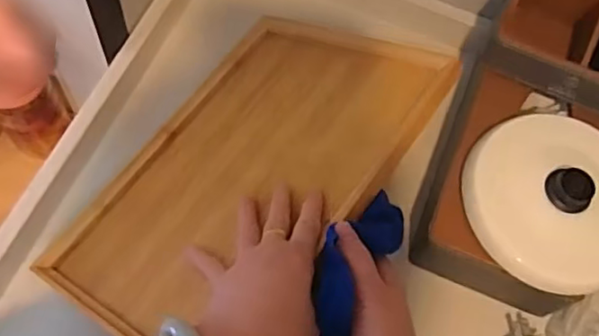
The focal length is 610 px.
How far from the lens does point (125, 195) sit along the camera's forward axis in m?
0.533

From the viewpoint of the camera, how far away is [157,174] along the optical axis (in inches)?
21.22

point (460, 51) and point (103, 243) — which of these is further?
point (460, 51)

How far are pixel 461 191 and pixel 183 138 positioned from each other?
0.251 metres

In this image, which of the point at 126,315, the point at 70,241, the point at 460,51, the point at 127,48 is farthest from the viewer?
the point at 460,51

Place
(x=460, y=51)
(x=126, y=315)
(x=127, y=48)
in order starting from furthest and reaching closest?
(x=460, y=51) > (x=127, y=48) > (x=126, y=315)

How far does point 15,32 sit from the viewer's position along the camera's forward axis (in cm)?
56.6

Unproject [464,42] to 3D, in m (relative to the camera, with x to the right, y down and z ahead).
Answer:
(0.168, -0.128, 0.630)

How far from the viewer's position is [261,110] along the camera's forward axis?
55.7cm

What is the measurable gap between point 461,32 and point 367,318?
13.89 inches

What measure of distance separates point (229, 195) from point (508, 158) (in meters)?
0.227

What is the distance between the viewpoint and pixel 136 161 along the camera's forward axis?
21.76 inches

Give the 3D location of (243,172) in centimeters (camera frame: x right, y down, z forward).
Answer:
(-4.8, 0.4, 51.5)

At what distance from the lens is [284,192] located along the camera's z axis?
48.3cm

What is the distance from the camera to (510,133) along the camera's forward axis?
0.499 meters

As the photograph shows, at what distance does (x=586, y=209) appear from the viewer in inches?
19.19

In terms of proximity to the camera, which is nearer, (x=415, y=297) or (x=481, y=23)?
(x=415, y=297)

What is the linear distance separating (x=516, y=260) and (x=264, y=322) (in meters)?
0.229

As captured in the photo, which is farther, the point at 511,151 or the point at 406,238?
the point at 406,238

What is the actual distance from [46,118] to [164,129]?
192mm

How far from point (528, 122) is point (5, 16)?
1.552 ft

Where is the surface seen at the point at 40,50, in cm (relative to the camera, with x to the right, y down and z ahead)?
(-25.7, -11.7, 59.9)

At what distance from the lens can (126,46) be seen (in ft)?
1.892
